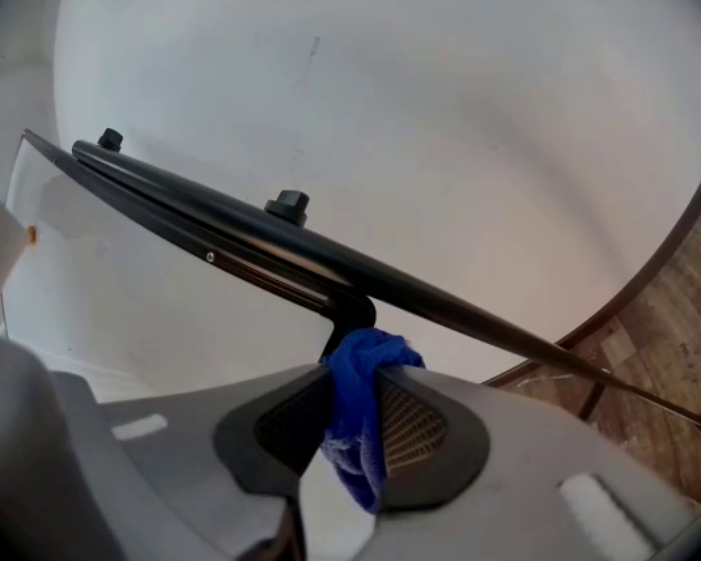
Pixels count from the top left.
What's the camera depth reading for the blue cloth at [360, 389]? Answer: 4.0 in
distance from camera to the spot at pixel [237, 158]? Answer: 11.1 in
Check whether the distance from the camera to the spot at pixel [475, 145] exceeds 6 in. Answer: yes
Tell me how far into the scene the spot at pixel [225, 293] sits, measured from the camera. Answer: 4.4 in
Let me know whether the spot at pixel [525, 169] is farther from the camera than 4 in. Answer: yes
What's the z-distance of the spot at pixel [476, 226] from the camera? Answer: 11.6 in
